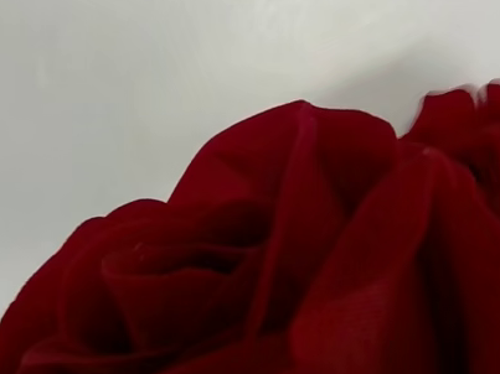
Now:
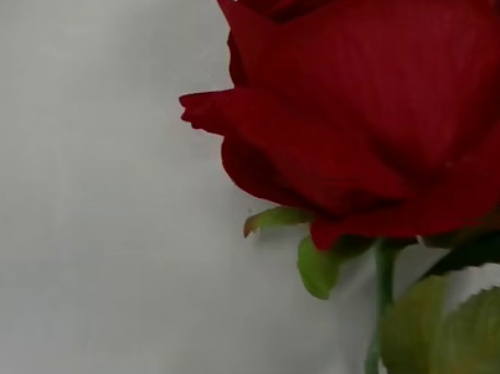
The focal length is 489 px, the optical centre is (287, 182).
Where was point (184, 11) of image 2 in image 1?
out of view
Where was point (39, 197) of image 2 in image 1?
out of view
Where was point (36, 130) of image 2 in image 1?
out of view
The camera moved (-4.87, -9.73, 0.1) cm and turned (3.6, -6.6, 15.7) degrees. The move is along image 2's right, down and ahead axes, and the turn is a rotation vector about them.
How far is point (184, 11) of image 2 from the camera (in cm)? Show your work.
Match in image 1: out of view, so can't triangulate
Estimated depth ≈ 15.3 cm
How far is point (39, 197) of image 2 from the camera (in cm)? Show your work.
Match in image 1: out of view, so can't triangulate
Estimated depth ≈ 16.0 cm
